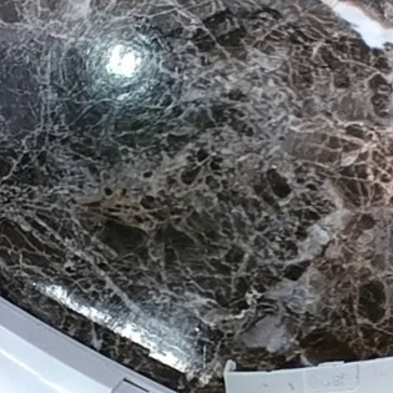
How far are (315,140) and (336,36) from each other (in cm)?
2.8

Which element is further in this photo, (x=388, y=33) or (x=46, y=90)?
(x=46, y=90)

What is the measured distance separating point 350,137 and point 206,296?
0.182 feet

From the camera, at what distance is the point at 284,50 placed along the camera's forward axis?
10.5cm

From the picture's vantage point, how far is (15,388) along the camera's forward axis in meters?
0.109

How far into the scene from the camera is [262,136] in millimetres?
107

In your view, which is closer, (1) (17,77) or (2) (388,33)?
(2) (388,33)

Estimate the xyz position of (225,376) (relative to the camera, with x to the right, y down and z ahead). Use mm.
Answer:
(8, 45, 102)

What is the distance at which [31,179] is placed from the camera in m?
0.124

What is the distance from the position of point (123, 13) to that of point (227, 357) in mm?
102

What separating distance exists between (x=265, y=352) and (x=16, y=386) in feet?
0.236

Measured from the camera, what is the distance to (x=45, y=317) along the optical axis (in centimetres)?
12.4

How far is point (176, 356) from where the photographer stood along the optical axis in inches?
4.51

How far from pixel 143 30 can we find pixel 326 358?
0.103 metres

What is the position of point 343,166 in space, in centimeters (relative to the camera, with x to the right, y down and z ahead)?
(3.7, -0.8, 10.3)

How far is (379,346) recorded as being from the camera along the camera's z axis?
0.333 feet

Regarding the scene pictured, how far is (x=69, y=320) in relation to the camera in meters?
0.122

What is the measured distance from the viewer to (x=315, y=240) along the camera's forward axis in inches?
4.13

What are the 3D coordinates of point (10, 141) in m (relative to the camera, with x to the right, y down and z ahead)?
(-0.058, -0.018, 0.125)

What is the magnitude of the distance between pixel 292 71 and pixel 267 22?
0.050ft
